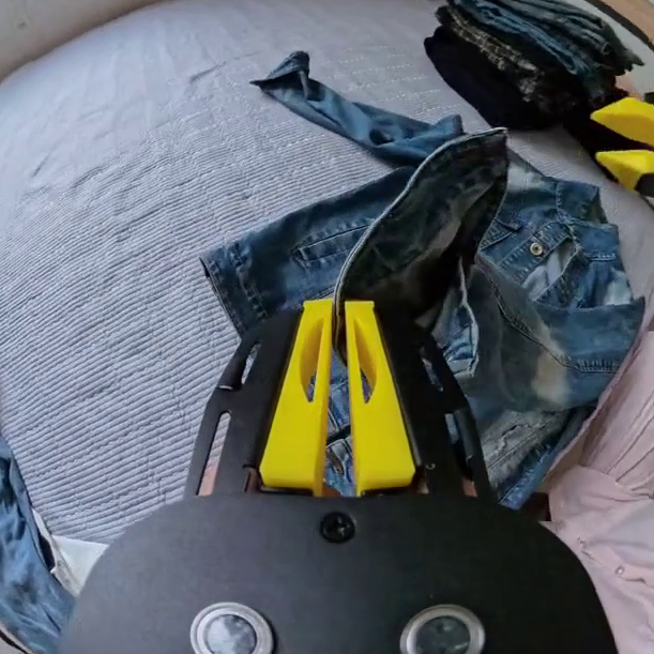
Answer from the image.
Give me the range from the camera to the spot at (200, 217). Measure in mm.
456
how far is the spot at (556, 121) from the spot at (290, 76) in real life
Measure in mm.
779
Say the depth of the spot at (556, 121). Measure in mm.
593
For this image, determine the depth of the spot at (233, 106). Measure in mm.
549
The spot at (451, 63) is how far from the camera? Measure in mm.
578
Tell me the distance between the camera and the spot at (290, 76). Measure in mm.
518
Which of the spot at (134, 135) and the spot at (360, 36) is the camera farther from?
spot at (360, 36)
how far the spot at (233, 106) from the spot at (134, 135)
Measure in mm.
242
